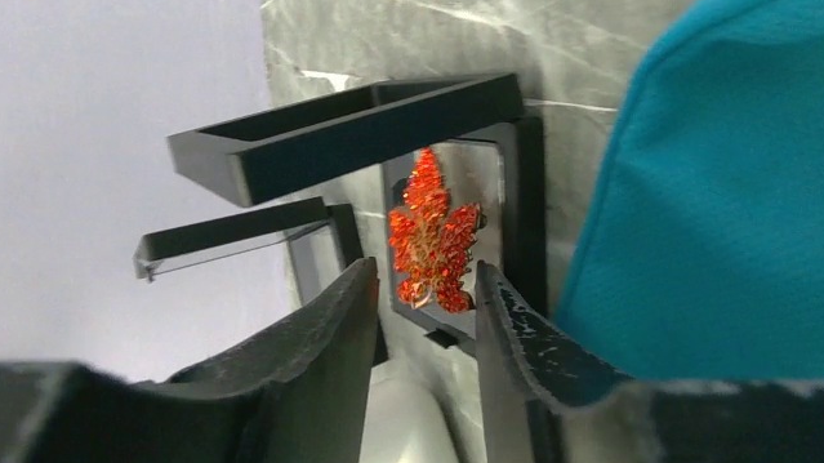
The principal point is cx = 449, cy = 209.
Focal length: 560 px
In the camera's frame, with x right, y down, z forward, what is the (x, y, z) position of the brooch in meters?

(-0.004, 0.007, 0.142)

